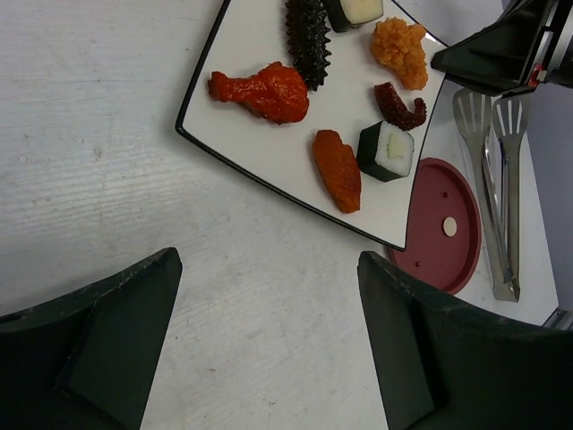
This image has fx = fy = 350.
### The plate @ (269, 148) from pixel (271, 323), distance, in centimeters? No need to be exact.
13

### Depth check: which is nearer the camera, pixel (271, 323) or pixel (389, 69)?
pixel (271, 323)

### What's the z-distance of the plate @ (269, 148) from the camera, in centimeters? No need to be exact.
25

### So how far away from us is pixel (29, 67) in this picture, in centimeters? No need to be exact.
18

### Depth reading at pixel (127, 232), in centimeters? No need to be exact.
20

### From pixel (29, 67), how far is pixel (409, 154), in centimeters? No need to be exact.
27

